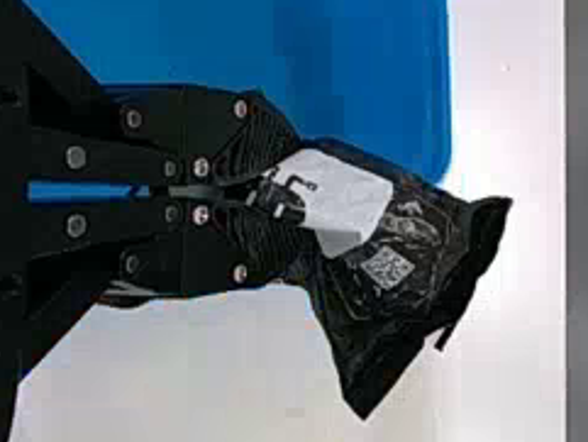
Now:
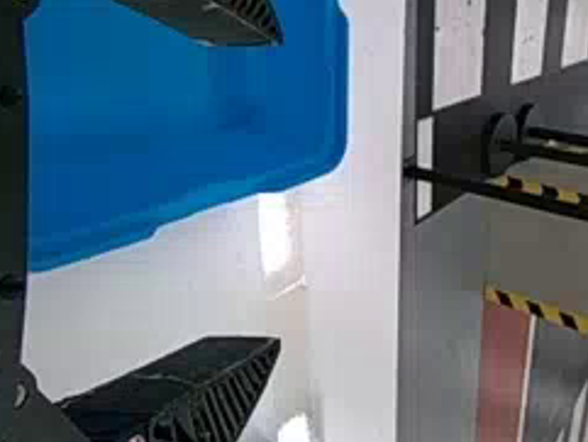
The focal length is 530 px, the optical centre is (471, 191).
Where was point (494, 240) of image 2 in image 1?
out of view
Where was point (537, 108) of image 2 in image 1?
out of view
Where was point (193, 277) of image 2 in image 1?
[272, 321]
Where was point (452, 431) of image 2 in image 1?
out of view
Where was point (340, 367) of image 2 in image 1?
out of view
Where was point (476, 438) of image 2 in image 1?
out of view
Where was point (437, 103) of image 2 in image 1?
out of view
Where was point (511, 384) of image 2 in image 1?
out of view
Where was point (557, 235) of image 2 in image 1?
out of view
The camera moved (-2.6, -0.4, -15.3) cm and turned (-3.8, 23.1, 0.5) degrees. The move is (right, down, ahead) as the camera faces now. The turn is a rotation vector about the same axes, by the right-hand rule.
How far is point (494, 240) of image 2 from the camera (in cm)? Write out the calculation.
In image 1: out of view, so can't triangulate
Estimated depth ≈ 286.4 cm
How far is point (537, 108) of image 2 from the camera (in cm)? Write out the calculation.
In image 1: out of view, so can't triangulate
Estimated depth ≈ 307.8 cm
